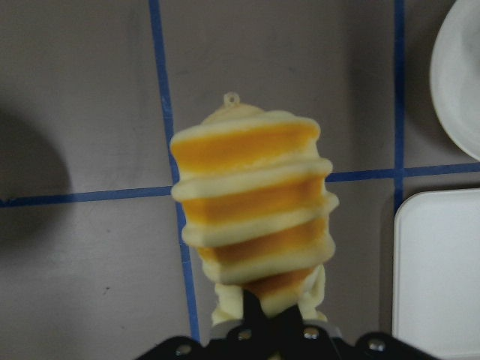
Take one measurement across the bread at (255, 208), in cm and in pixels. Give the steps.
Actual size ≈ 7.3 cm
Edges: (251, 105), (259, 298)
Apparent size = √((259 − 251)² + (298 − 105)²) = 193 px
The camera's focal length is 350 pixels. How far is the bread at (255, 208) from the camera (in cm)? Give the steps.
Distance from the camera = focal length × actual size ÷ apparent size = 350 × 7.3 ÷ 193 = 13.2 cm
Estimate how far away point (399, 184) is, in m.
0.37
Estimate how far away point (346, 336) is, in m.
0.42
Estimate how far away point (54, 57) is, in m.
0.34
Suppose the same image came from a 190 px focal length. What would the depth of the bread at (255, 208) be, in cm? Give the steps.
Distance from the camera = focal length × actual size ÷ apparent size = 190 × 7.3 ÷ 193 = 7.2 cm
